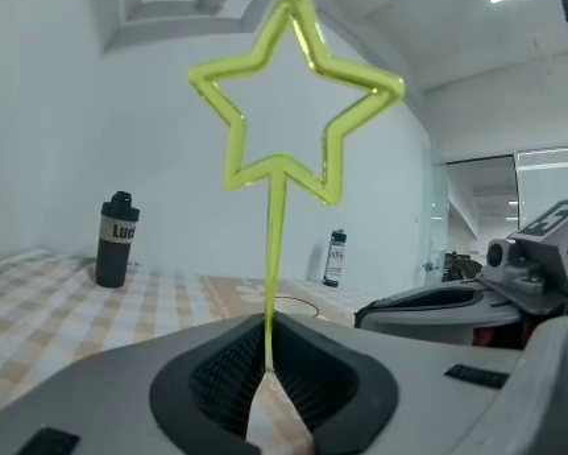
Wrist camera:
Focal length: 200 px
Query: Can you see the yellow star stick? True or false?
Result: True
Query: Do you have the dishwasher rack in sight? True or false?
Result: False
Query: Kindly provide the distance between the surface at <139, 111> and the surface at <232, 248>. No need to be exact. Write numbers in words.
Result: Fifty-nine centimetres
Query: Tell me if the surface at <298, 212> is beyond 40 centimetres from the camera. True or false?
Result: True
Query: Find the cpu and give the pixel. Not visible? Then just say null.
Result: null
